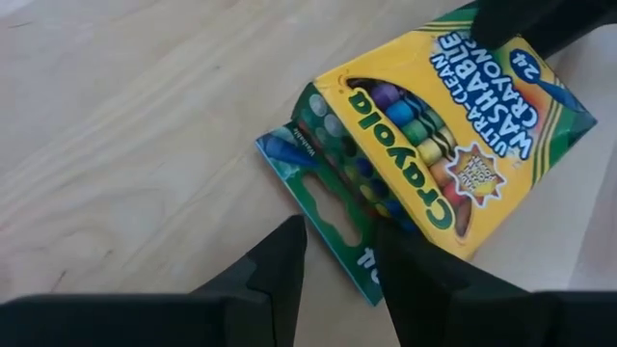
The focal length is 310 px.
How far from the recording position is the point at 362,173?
0.102m

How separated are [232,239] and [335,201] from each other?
0.128 feet

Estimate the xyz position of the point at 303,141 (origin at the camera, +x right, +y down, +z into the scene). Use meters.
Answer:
(-0.003, -0.013, 0.116)

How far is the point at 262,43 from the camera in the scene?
0.423ft

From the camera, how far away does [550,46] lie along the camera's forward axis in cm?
14.0

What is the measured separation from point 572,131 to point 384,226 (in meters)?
0.093

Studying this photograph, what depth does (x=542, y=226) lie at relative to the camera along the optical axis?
5.30 inches

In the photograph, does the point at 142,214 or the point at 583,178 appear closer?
the point at 142,214

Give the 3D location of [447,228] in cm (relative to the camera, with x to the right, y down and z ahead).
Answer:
(4.3, 1.6, 9.7)

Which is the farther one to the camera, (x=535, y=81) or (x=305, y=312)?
(x=535, y=81)

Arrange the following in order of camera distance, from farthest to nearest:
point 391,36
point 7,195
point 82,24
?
point 391,36 → point 82,24 → point 7,195

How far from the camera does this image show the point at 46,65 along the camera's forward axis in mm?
107

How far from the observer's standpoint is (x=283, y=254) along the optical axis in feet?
0.248

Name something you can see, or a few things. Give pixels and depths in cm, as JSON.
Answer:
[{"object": "crayon box", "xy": [434, 135], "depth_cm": 10.5}]

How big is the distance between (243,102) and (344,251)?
0.220 ft

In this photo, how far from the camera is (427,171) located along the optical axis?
0.329 feet

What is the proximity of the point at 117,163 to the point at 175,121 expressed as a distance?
2.4 centimetres

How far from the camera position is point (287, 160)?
11.4cm
